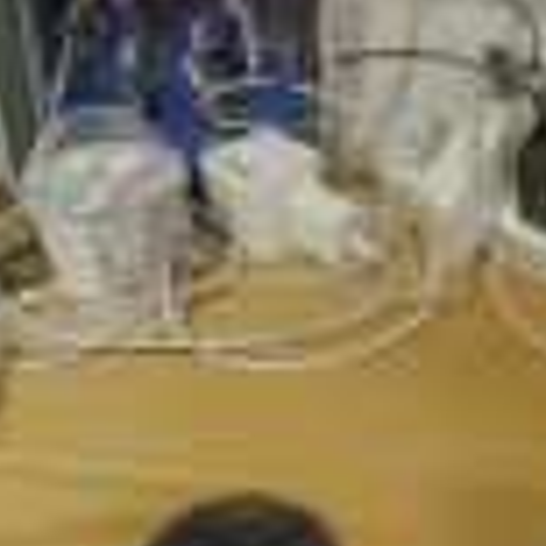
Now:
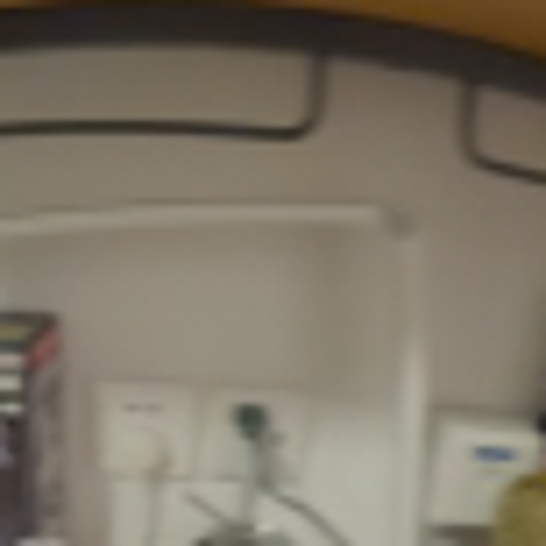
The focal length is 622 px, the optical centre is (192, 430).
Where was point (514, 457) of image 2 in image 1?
out of view
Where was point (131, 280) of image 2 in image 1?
out of view
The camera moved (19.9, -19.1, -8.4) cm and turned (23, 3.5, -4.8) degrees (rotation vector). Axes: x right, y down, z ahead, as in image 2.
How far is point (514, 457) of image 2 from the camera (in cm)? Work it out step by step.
Match in image 1: out of view, so can't triangulate
Estimated depth ≈ 45.8 cm
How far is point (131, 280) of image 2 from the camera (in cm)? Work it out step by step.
Match in image 1: out of view, so can't triangulate
Estimated depth ≈ 47.8 cm
